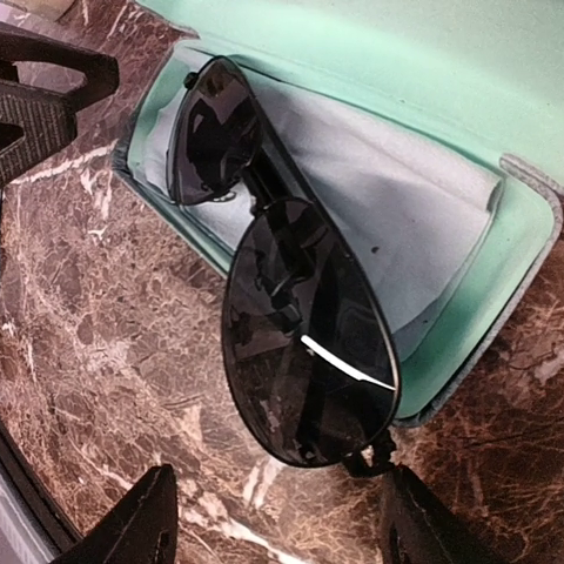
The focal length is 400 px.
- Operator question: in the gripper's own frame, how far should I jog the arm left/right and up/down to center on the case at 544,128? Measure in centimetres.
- You'd move 5.6 cm right and 8.7 cm up.
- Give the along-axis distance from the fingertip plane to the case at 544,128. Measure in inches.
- 0.5 in or so.
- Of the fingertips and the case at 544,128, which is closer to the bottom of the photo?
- The fingertips are nearer the bottom of the photo than the case at 544,128.
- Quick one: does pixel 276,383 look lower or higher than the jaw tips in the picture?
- In the picture, pixel 276,383 appears higher than the jaw tips.
